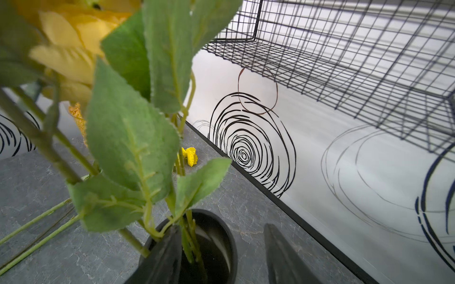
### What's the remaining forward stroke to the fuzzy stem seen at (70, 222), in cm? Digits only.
14.6

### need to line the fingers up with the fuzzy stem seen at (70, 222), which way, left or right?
left

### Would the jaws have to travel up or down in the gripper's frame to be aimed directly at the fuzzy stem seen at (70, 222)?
down

